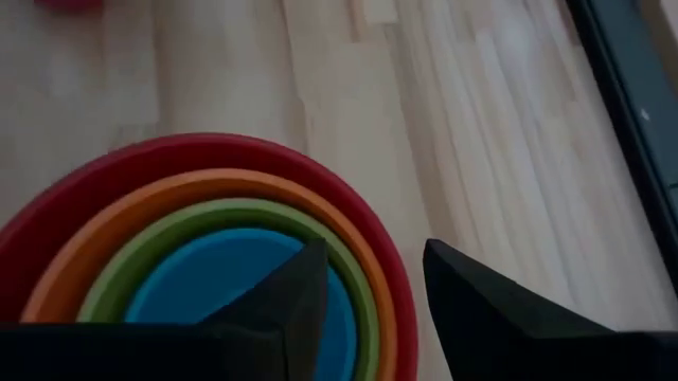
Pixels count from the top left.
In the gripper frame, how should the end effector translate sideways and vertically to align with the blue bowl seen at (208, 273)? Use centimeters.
10.4 centimeters left, 8.4 centimeters down
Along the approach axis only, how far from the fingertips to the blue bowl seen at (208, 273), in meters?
0.109 meters
